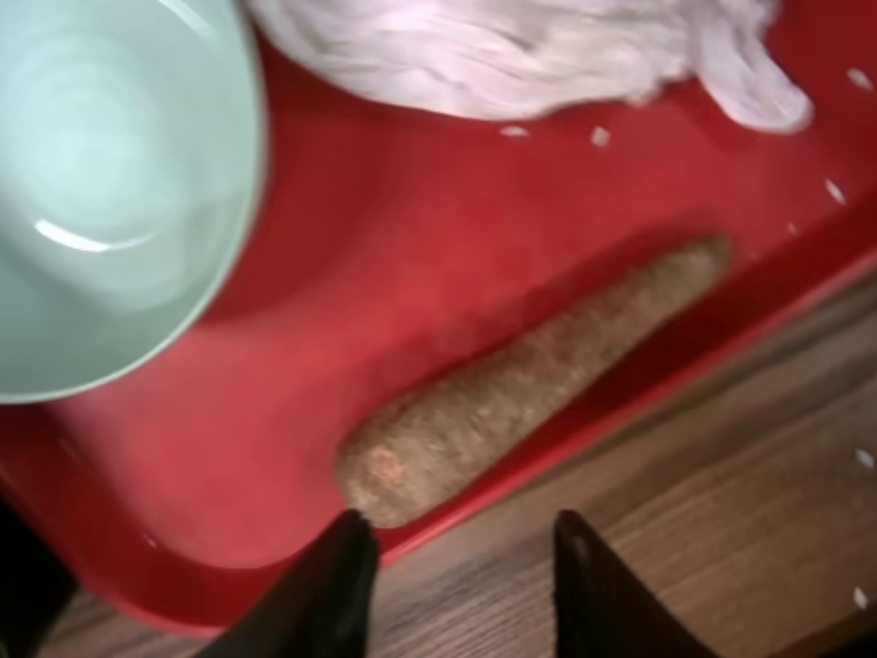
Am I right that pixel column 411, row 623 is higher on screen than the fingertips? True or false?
False.
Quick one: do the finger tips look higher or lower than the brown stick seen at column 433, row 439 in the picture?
Lower.
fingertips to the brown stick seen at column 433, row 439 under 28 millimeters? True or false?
False.
